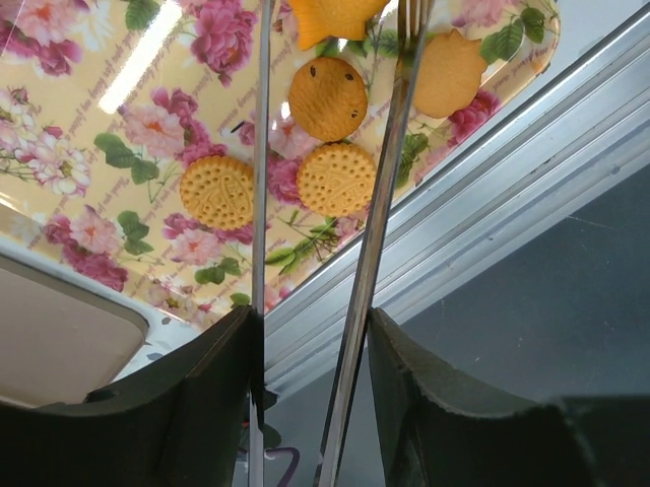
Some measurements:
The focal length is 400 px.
(1) The gripper stays where it is. In which sideways direction in the picture should the floral tray seen at (120, 91) be moved to line up with it?
Solution: right
(2) Assuming the orange fish-shaped cookie seen at (321, 17) stays put, should the floral tray seen at (120, 91) be carried down or up in the picture to reach it?
Solution: up
(3) The orange fish-shaped cookie seen at (321, 17) doesn't move. Which way, right or left, does the floral tray seen at (120, 91) need to travel in the image to reach it?
Solution: right
